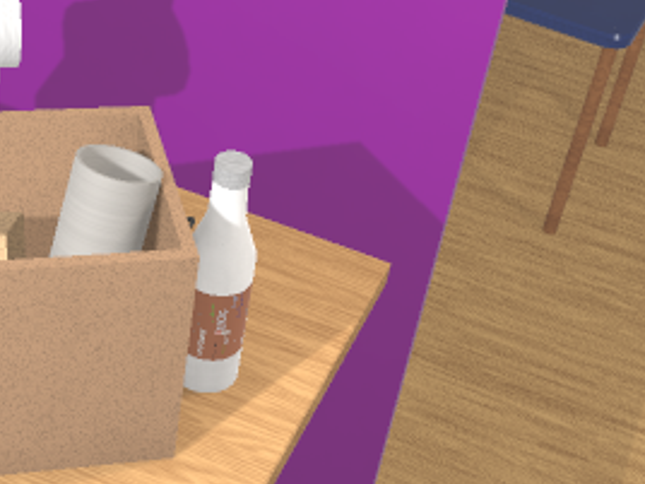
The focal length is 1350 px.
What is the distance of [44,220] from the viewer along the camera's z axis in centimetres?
116.6

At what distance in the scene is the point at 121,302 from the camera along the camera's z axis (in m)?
0.997

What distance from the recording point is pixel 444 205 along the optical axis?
5.262 ft

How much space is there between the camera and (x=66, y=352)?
1.014 meters

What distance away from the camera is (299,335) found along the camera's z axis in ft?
4.162
